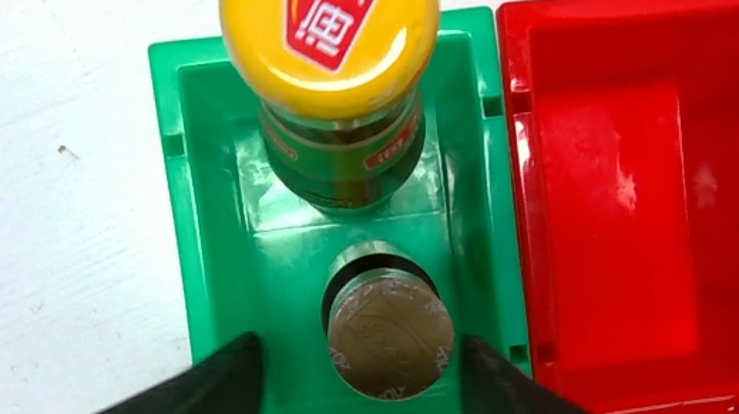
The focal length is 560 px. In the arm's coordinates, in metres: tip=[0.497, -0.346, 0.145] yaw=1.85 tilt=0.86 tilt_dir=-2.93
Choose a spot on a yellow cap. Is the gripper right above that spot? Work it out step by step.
Yellow cap: at (329, 17)
Spot straight below the gripper: (360, 345)
Offset right in the image ≈ -0.007 m
Offset up in the image ≈ 0.056 m
Image right, in the arm's axes = (cos(yaw), sin(yaw)) = (cos(1.85), sin(1.85)) = (-0.276, 0.961)
Image up, in the arm's axes = (-sin(yaw), cos(yaw)) = (-0.961, -0.276)
Move = offset right × image right + offset up × image up = -0.007 × (-0.276, 0.961) + 0.056 × (-0.961, -0.276) = (-0.052, -0.022) m
Goal = tip + move = (0.497, -0.346) + (-0.052, -0.022) = (0.445, -0.368) m
Distance to move = √((-0.052)² + (-0.022)²) = 0.056 m
Lined up (within 0.02 m)? 0.056 ≥ 0.02, so no
